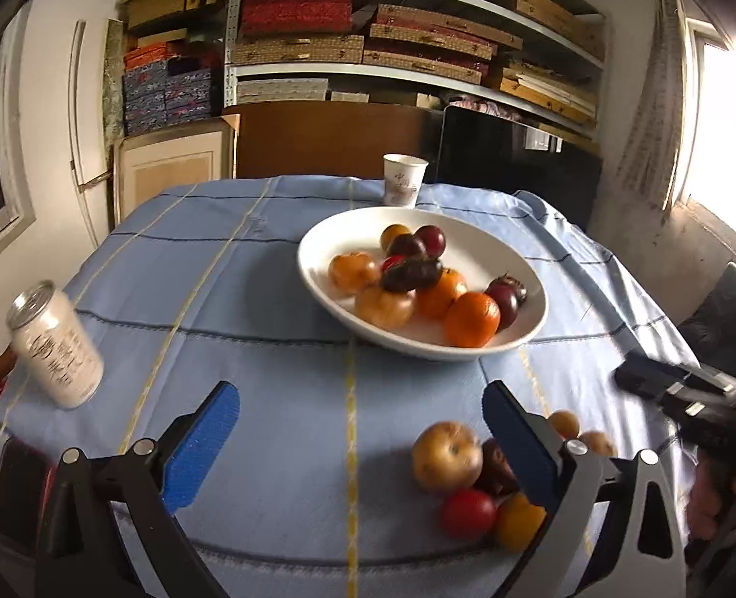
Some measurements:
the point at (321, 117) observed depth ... 106.8 cm.
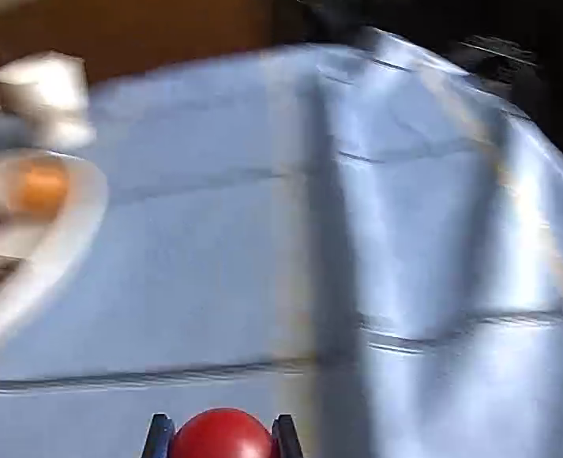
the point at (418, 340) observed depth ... 19.1 cm.
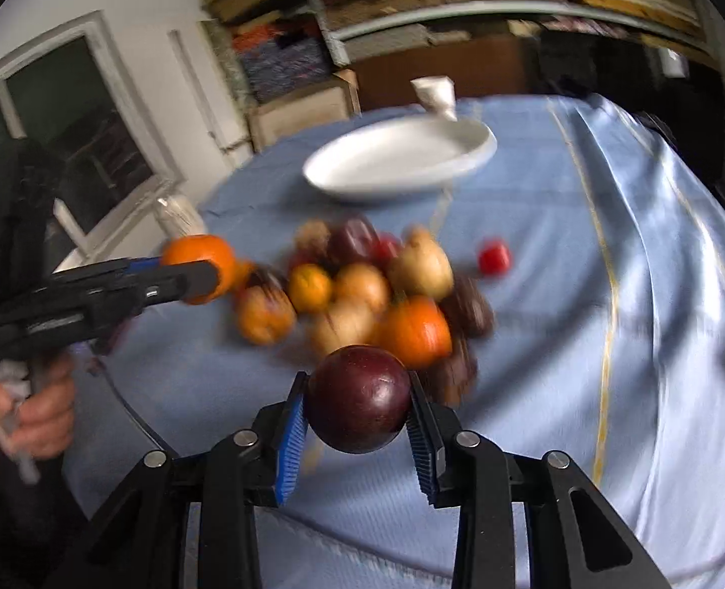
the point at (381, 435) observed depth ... 9.5 cm.
